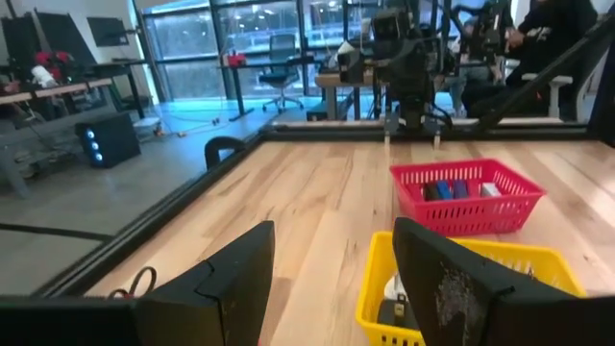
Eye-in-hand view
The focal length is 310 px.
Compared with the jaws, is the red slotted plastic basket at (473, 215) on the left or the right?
right
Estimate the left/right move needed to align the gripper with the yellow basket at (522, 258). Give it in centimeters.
16.9 to the right
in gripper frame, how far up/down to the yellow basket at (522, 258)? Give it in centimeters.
9.8 down
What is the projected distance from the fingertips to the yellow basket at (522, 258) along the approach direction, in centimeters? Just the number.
12.5
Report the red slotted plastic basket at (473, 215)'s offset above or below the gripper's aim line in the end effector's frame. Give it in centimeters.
10.9 down
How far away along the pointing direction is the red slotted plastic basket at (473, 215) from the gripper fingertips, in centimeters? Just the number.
22.2
